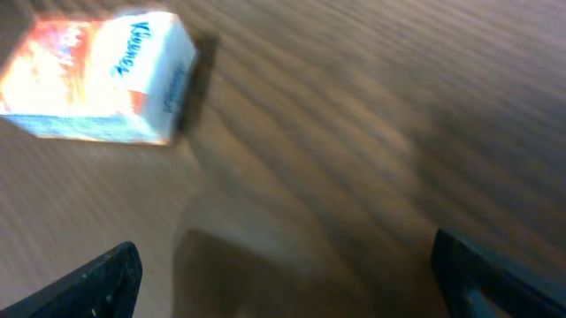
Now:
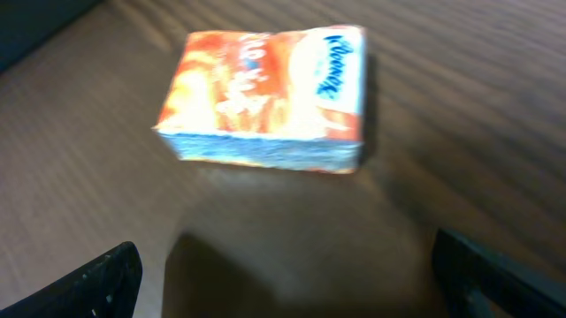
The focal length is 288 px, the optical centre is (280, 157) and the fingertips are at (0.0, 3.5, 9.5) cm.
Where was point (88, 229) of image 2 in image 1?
out of view
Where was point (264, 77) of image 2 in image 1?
[72, 61]
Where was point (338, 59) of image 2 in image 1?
[138, 43]
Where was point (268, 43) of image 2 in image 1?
[83, 32]
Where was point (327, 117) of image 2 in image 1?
[117, 96]
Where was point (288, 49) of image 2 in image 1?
[96, 37]
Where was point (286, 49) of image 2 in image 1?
[95, 36]
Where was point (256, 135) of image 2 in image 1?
[63, 113]
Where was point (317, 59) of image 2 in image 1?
[121, 45]
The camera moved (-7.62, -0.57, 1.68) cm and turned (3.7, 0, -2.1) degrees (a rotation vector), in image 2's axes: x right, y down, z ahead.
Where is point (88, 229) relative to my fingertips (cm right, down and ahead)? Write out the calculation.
Same point in image 1: out of view, so can't triangulate
Depth by eye ~ 12.2 cm
Right of the camera = (x - centre x) * depth / focal length = (88 - 280) * 12.2 / 288 = -8.1 cm
Down from the camera = (y - centre y) * depth / focal length = (229 - 157) * 12.2 / 288 = 3.0 cm
Offset = (right, down, depth) - fingertips = (-8.1, 3.0, 12.2) - (0.0, 3.5, 9.5) = (-8.1, -0.5, 2.7) cm
Between the fingers? no
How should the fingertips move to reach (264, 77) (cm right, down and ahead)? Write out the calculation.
Same point in image 1: (72, 61)
Lens distortion: small
Corrected for the turn = (72, 61) rotated by (-3.7, 0, 2.1) degrees = (79, 74)
Disparity in x = 79 - 264 = -185 px
Pixels from centre = 79 - 280 = -201 px
Depth = (focal length * move right - pixels from centre * move ahead) / disparity = (288 * (-7.62) - (-201) * 1.68) / (-185) = (-2194.56 - (-337.68)) / (-185) = -1856.88 / (-185) = 10.0 cm
Right of the camera = (x - centre x) * depth / focal length = (264 - 280) * 10.0 / 288 = -0.6 cm
Down from the camera = (y - centre y) * depth / focal length = (77 - 157) * 10.0 / 288 = -2.8 cm
Offset = (right, down, depth) - fingertips = (-0.6, -2.8, 10.0) - (0.0, 3.5, 9.5) = (-0.6, -6.3, 0.5) cm
Between the fingers? no
